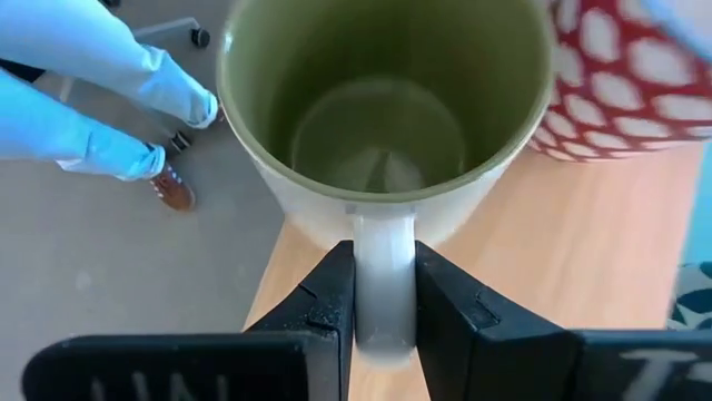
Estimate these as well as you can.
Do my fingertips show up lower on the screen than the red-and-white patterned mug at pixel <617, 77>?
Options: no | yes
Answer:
yes
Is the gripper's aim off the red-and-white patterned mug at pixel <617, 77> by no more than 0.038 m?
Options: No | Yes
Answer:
No
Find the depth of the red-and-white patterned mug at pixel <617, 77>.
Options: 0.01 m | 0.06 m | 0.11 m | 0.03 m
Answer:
0.11 m
